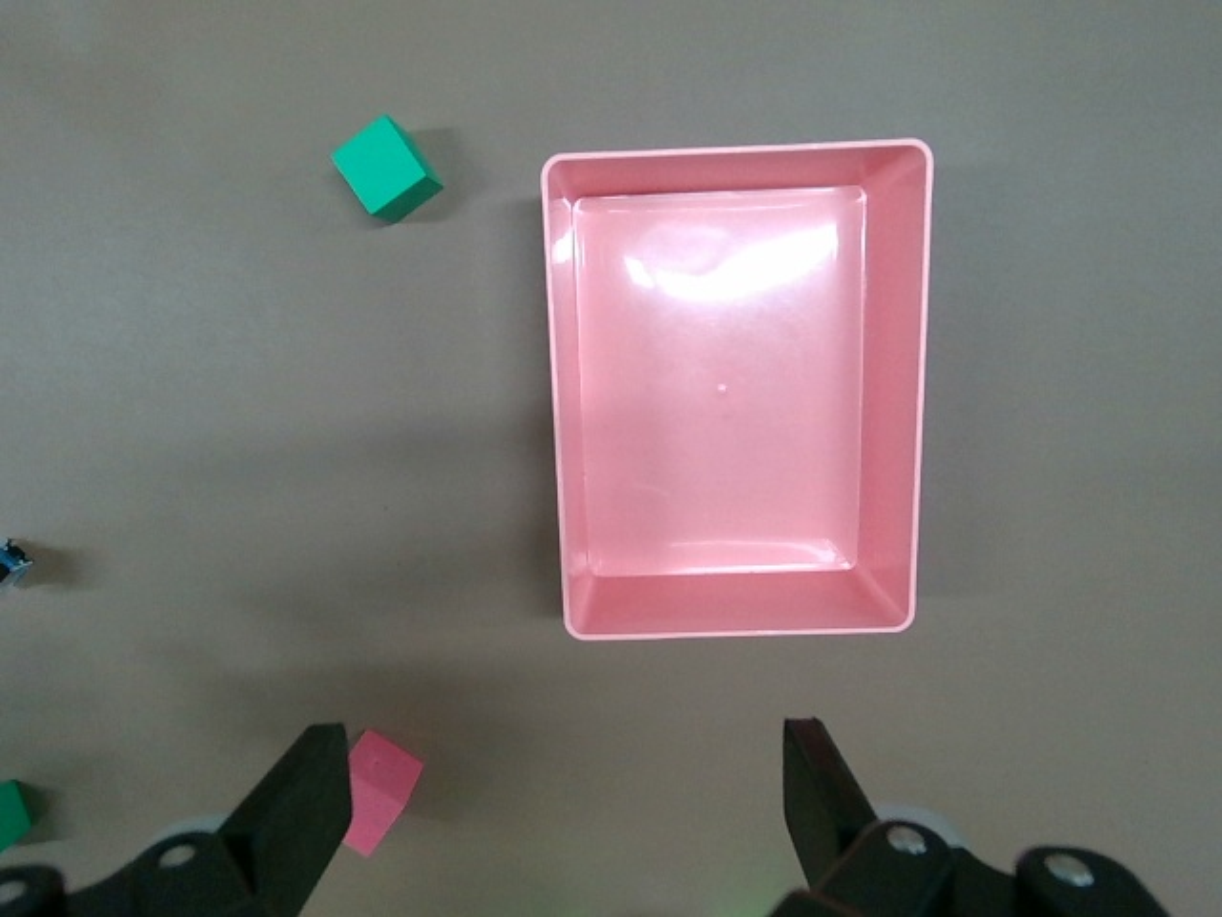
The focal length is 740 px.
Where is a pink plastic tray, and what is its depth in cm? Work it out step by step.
Position in the image: (736, 153)
Opposite edges: (736, 148), (749, 635)
Apparent size = √((749 - 736)² + (635 - 148)²) = 487 px
Actual size ≈ 32.3 cm
Depth = focal length × actual size / apparent size = 740 × 32.3 / 487 = 49.1 cm
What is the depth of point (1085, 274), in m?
0.548
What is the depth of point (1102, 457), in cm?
57.5
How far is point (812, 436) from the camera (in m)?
0.578
